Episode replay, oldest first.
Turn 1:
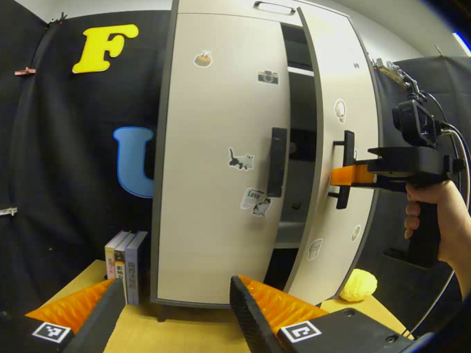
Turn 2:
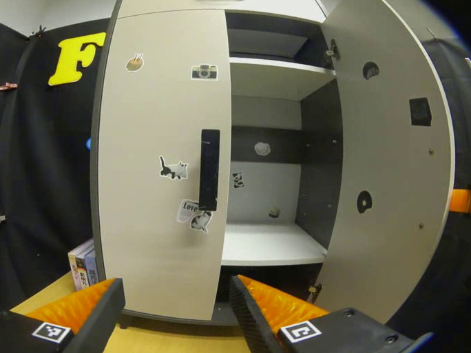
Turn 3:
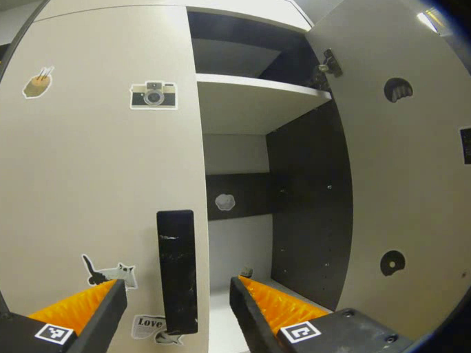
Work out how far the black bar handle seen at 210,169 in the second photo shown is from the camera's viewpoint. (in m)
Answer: Approx. 0.353 meters.
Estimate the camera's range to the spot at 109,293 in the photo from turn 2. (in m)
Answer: Approx. 0.103 meters.
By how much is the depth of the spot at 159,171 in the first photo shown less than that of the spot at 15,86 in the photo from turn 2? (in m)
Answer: 0.130 meters.
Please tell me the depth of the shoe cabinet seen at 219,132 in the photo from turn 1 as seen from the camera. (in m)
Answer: Approx. 0.436 meters.
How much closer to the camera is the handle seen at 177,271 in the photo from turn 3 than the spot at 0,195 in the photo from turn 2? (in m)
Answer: 0.391 meters.
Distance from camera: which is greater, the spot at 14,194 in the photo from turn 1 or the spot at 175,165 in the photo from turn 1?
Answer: The spot at 14,194 in the photo from turn 1.
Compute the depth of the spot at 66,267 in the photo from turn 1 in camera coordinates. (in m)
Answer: Approx. 0.731 meters.
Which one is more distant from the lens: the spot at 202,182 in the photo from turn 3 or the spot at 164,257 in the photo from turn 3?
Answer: The spot at 202,182 in the photo from turn 3.
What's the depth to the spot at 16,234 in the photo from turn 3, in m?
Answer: Approx. 0.133 meters.
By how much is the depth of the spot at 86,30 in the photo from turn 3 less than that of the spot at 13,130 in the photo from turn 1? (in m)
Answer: 0.360 meters.
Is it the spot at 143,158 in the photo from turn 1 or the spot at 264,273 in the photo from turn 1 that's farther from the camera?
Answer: The spot at 143,158 in the photo from turn 1.
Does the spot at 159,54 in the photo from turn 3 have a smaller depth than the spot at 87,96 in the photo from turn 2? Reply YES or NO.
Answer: YES.
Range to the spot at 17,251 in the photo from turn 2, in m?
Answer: Approx. 0.602 meters.
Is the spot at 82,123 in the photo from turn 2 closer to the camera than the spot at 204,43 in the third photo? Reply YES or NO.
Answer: NO.
